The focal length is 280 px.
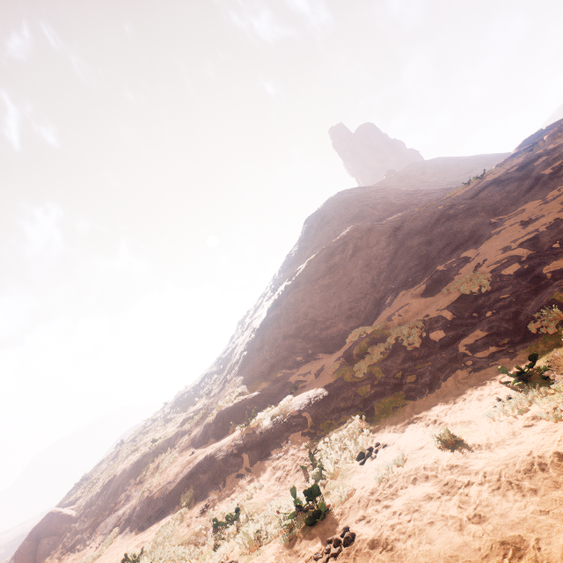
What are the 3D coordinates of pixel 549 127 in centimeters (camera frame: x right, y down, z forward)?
(2575, -1476, 2706)

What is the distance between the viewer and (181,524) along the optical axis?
10000 mm

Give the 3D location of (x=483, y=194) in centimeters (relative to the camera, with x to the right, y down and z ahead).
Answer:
(1075, -461, 1498)

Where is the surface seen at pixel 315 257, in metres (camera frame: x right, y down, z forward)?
(2.80, -2.00, 23.25)

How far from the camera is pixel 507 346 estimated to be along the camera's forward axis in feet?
23.7

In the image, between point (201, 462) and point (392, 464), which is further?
point (201, 462)

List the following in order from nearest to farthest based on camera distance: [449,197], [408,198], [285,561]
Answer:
[285,561]
[449,197]
[408,198]

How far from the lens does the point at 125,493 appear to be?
18.4 metres

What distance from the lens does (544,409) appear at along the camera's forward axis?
471 centimetres

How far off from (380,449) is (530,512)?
4000mm

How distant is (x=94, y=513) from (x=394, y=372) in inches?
921

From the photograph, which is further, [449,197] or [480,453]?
[449,197]

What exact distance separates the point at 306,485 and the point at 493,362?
5.70m

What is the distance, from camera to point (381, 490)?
5.30 meters

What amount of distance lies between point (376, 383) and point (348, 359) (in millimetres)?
2503

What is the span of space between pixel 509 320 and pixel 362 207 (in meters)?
28.1

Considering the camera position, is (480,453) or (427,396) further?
(427,396)

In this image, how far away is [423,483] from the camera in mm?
4746

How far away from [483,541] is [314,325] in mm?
15358

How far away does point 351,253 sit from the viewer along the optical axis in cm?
2030

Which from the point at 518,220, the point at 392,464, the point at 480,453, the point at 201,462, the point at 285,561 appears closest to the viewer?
the point at 480,453

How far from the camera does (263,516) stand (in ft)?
23.1

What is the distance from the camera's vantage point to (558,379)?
4938 mm
